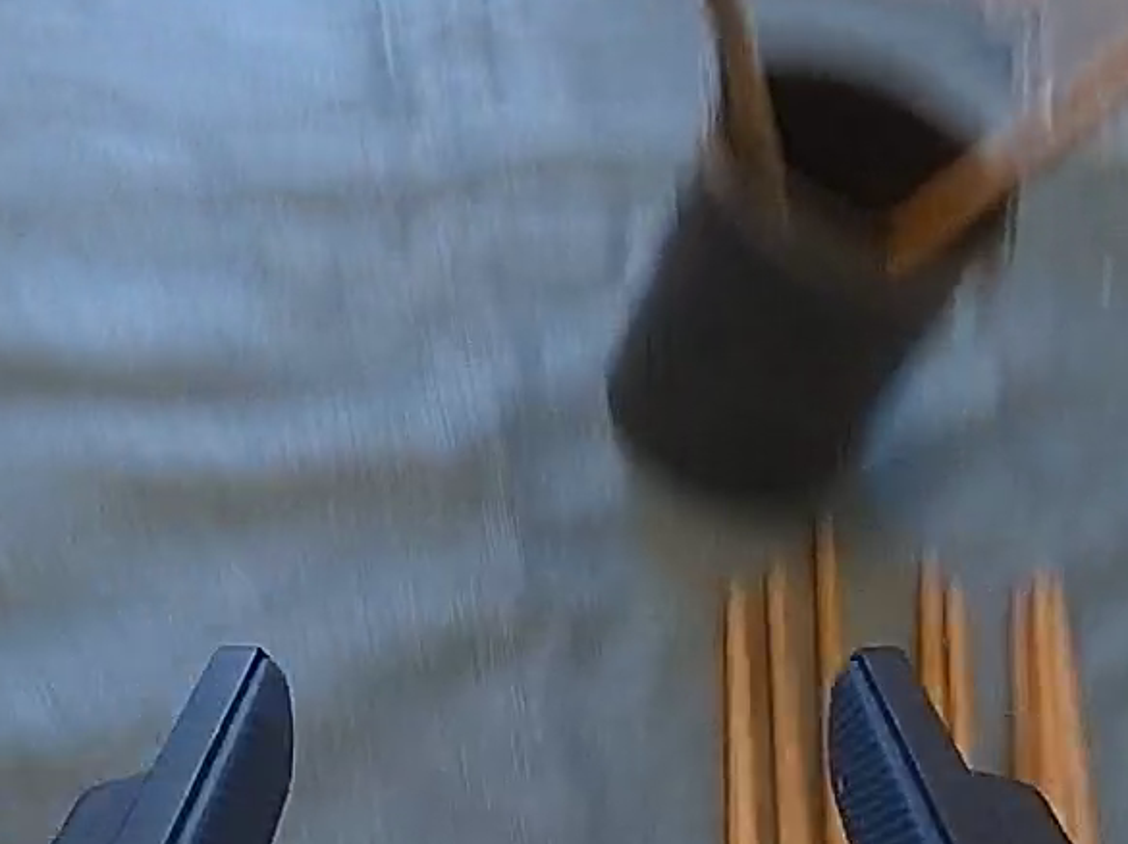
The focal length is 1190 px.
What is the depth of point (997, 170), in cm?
27.5
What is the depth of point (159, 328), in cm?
31.7
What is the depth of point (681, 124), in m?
0.45
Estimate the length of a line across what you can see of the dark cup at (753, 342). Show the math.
Physical size ≈ 11.7 cm
Edges: (670, 474), (907, 99)
Size in pixels = √((907 − 670)² + (474 − 99)²) = 444 px
